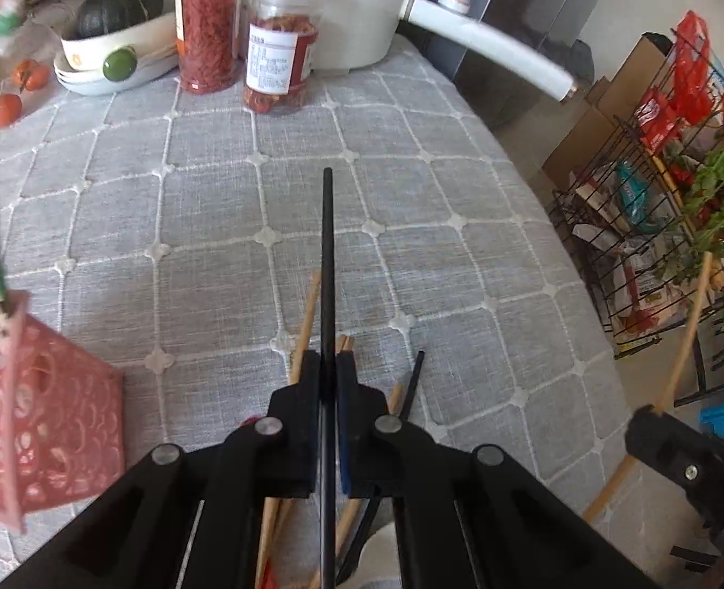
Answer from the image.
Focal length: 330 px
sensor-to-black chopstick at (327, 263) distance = 0.154 m.
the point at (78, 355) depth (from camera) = 0.097 m.
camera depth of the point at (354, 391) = 0.093 m.
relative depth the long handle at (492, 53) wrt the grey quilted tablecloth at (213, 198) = 0.059 m.
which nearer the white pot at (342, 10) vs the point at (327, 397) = The point at (327, 397).
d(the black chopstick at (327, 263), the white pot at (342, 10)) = 0.242 m.
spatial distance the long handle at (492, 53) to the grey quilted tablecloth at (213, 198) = 0.313 m.
